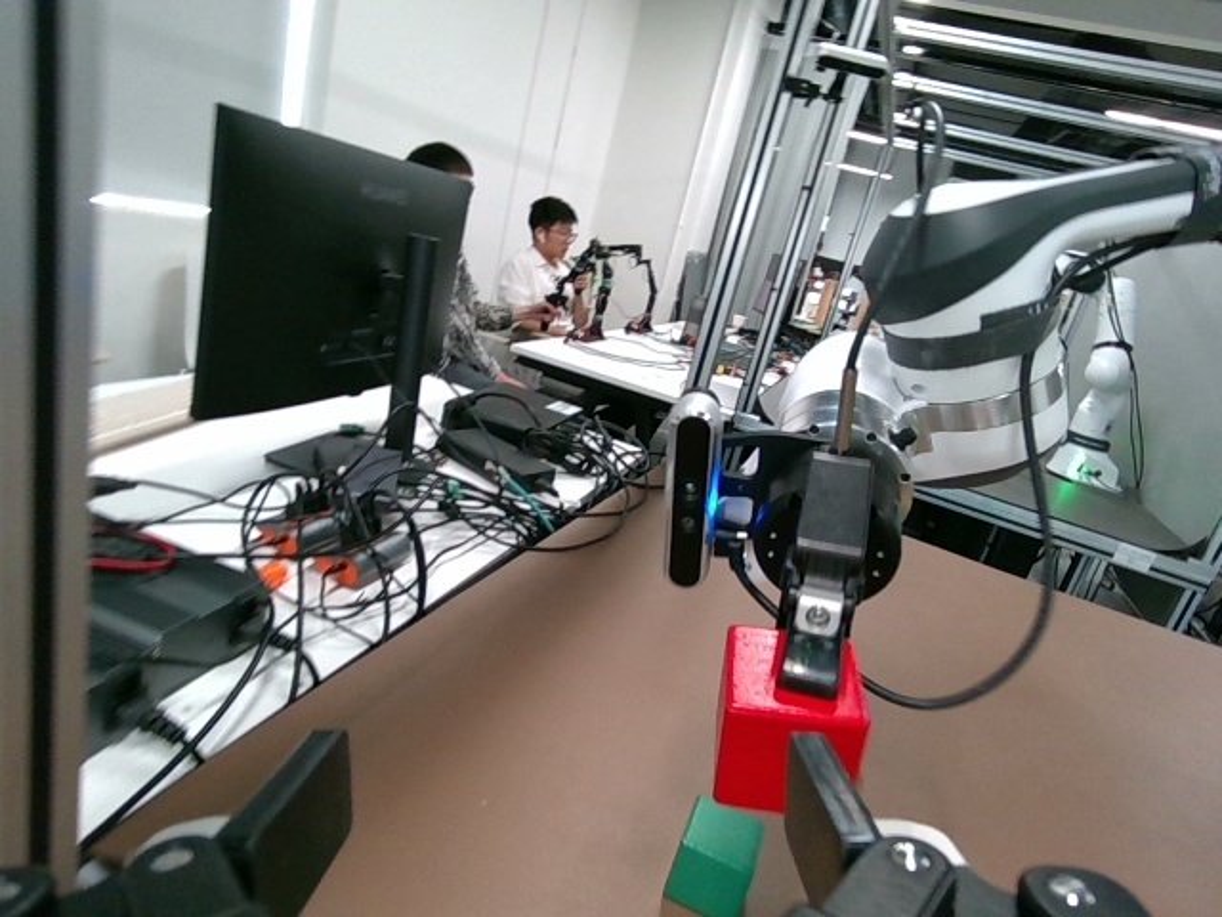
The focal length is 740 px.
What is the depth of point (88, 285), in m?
0.206
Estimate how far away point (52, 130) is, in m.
0.185
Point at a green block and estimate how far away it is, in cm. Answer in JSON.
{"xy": [713, 858], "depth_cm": 46.7}
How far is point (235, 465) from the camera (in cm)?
95.9
